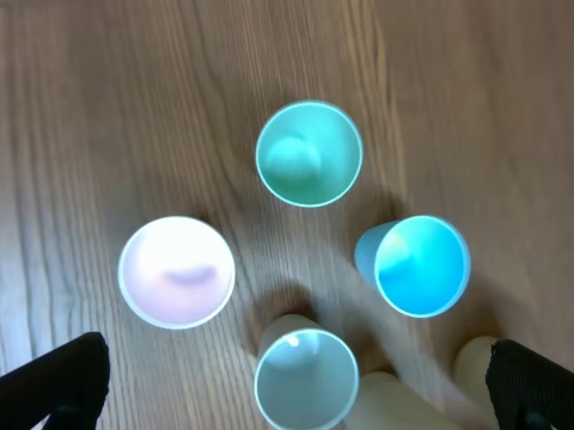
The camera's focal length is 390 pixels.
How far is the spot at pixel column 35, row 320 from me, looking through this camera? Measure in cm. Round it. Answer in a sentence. The distance from the camera to the spot at pixel column 35, row 320 is 33 centimetres.
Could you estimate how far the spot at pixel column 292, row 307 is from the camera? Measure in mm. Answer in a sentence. The distance from the camera to the spot at pixel column 292, row 307 is 363 millimetres.
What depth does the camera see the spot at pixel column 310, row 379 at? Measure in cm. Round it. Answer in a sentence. From the viewpoint of this photo, the spot at pixel column 310, row 379 is 33 centimetres away.
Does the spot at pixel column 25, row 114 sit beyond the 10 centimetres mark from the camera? Yes.
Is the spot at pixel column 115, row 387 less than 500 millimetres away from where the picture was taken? Yes.
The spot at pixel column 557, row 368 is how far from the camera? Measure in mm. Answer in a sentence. The camera is separated from the spot at pixel column 557, row 368 by 74 millimetres.
